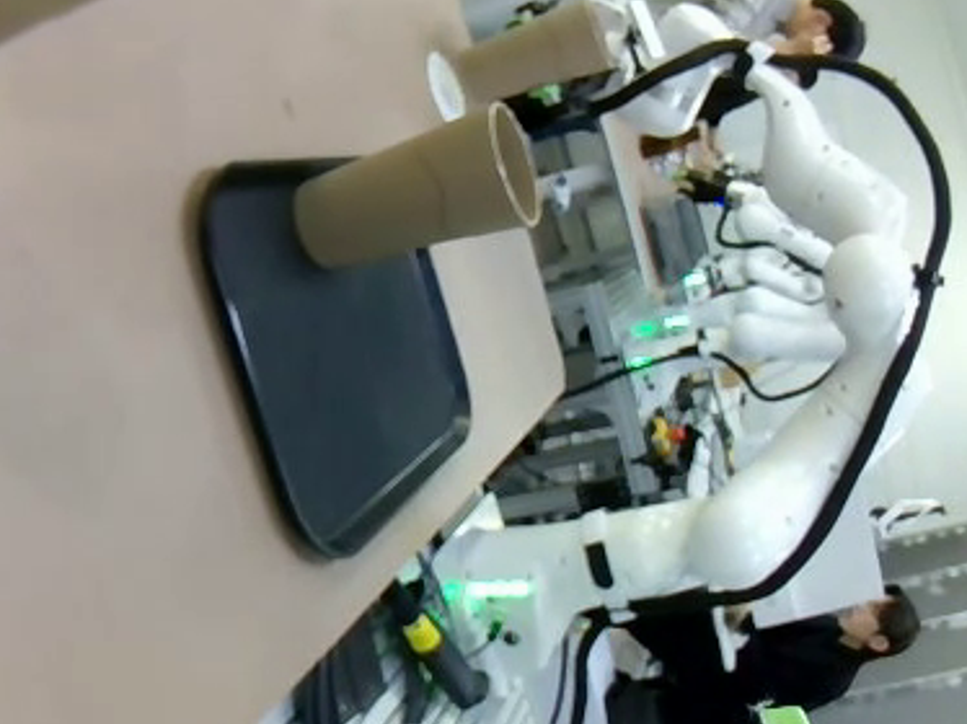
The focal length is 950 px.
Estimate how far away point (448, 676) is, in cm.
98.4
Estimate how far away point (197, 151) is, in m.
0.559
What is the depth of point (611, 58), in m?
1.008
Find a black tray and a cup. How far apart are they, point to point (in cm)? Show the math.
Black tray: pixel (345, 355), depth ≈ 68.5 cm
Cup: pixel (458, 179), depth ≈ 59.4 cm
Offset in the image plane ≈ 13.5 cm
Depth offset = 68.5 - 59.4 = 9.1 cm
Straight-line distance = √(offset in the image plane² + depth offset²) = √(13.5² + 9.1²) = 16.3 cm
